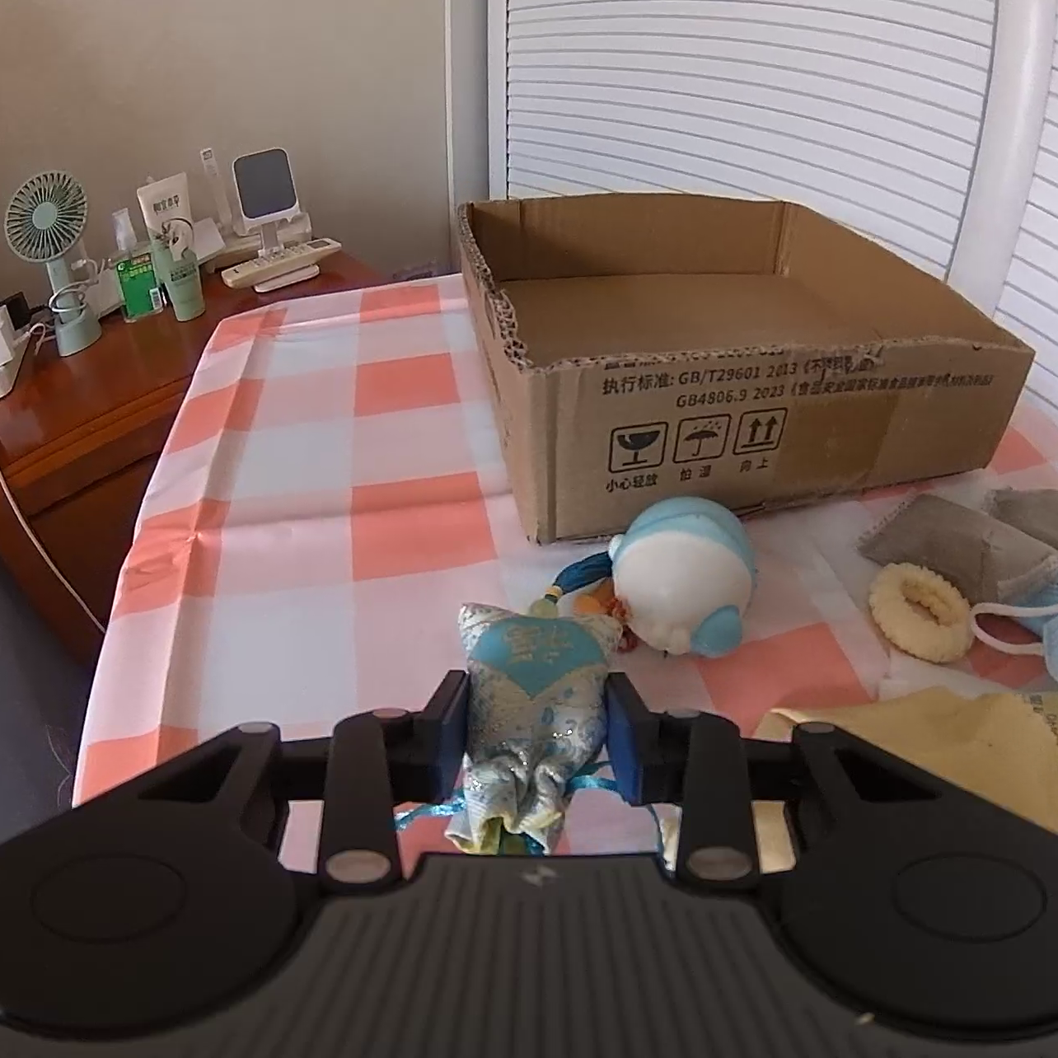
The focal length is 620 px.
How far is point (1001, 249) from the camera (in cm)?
34.8
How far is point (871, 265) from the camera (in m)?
0.32
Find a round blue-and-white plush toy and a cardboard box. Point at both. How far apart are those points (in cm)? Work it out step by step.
Round blue-and-white plush toy: at (685, 564), depth ≈ 17.5 cm
Cardboard box: at (749, 357), depth ≈ 18.7 cm
Gap across the image ≈ 7.2 cm
Depth gap = 18.7 − 17.5 = 1.2 cm
Distance = √(gap across the image² + depth gap²) = √(7.2² + 1.2²) = 7.3 cm
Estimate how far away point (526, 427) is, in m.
0.19
